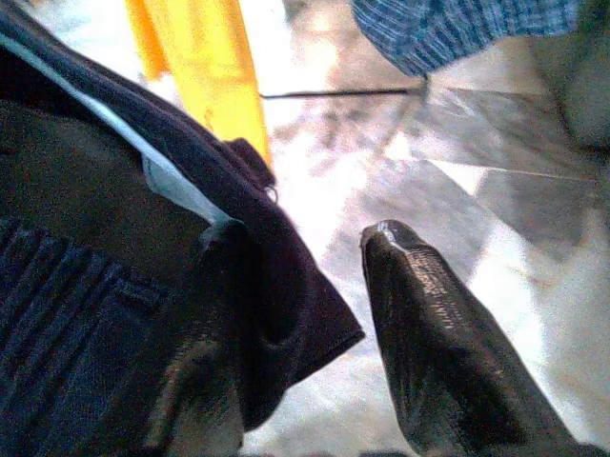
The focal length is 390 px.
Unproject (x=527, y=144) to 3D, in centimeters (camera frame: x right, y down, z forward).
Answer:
(55.7, -20.3, 96.2)

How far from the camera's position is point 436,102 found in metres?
1.09

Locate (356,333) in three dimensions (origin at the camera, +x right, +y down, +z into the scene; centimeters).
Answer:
(1.3, 2.8, 10.0)

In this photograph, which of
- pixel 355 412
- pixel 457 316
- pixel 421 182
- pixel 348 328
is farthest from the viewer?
pixel 421 182

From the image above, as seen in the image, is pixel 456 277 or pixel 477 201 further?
pixel 477 201

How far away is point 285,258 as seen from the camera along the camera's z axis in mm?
76

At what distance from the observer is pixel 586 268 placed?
0.80 meters

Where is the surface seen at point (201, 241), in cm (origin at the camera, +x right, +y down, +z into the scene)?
(-2.1, 0.3, 7.8)

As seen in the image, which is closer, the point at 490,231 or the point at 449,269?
the point at 449,269

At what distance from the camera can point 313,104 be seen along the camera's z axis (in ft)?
3.80

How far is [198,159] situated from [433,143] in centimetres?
101.4

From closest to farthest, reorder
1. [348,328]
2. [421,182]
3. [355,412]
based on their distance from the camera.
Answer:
[348,328] < [355,412] < [421,182]

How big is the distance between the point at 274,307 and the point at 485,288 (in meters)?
0.82

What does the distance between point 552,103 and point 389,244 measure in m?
1.19

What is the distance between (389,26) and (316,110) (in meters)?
0.58

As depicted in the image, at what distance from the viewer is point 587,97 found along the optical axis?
84.8 centimetres

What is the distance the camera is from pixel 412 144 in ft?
3.32

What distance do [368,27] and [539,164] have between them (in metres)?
0.60

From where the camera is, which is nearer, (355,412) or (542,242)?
(355,412)

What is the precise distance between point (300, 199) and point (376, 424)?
0.52 m

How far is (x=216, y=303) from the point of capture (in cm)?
6.4

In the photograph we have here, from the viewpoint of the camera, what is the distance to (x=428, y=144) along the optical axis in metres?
1.00

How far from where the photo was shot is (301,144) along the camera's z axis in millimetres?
1071
